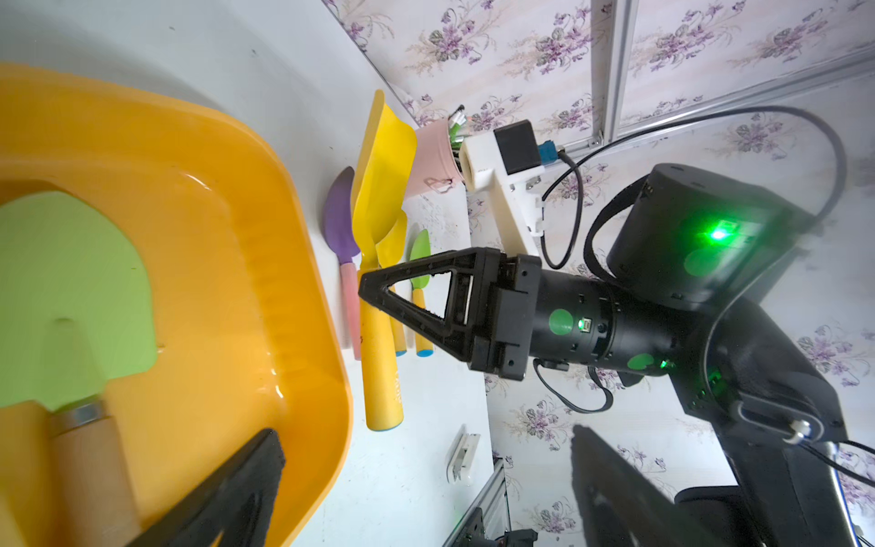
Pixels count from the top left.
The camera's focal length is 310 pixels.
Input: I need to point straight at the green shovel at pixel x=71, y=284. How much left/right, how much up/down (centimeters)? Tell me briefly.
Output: Just 18.8 cm left and 1.0 cm up.
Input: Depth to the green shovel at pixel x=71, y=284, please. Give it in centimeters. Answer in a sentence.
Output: That's 15.9 cm.
